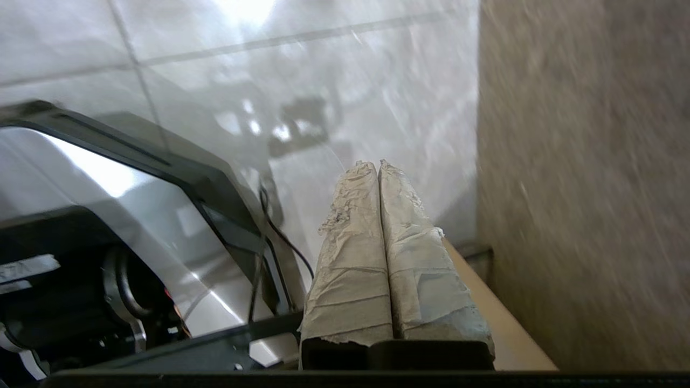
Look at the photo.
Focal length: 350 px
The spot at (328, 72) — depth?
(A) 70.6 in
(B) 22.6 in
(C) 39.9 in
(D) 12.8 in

(B) 22.6 in

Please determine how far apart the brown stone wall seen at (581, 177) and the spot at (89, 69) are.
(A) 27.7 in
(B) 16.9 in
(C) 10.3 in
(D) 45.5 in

(A) 27.7 in

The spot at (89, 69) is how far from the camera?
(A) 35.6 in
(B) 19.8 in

(B) 19.8 in

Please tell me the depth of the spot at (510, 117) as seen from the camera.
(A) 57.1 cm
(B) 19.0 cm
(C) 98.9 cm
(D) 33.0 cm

(A) 57.1 cm

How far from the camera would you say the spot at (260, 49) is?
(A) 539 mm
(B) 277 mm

(A) 539 mm

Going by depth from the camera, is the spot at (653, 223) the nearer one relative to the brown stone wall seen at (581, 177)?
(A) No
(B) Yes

(B) Yes

